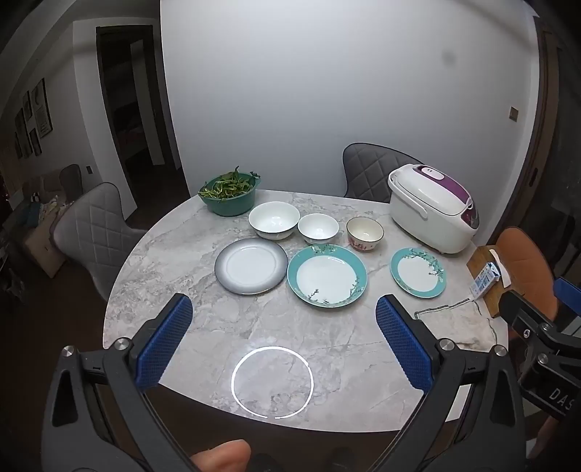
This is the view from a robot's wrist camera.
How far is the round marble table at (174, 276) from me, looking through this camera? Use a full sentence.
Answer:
The z-distance from the camera to the round marble table at (174, 276) is 602 mm.
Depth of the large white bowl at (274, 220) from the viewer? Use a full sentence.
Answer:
The camera's distance to the large white bowl at (274, 220) comes out to 814 mm.
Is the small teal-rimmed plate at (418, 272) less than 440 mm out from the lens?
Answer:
No.
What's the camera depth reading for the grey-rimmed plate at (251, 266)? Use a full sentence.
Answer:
Measured from the camera, the grey-rimmed plate at (251, 266) is 644 mm away.
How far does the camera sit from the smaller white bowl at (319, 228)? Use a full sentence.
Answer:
From the viewpoint of this photo, the smaller white bowl at (319, 228) is 754 mm away.
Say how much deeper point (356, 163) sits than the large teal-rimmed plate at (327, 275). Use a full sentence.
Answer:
How much farther point (356, 163) is than the large teal-rimmed plate at (327, 275) from the camera: 474 mm.
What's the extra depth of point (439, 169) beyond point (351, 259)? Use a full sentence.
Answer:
With point (351, 259) set to zero depth, point (439, 169) sits at 367 mm.
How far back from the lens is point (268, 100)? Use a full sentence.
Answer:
Relative to the camera, point (268, 100) sits at a depth of 1031 mm.
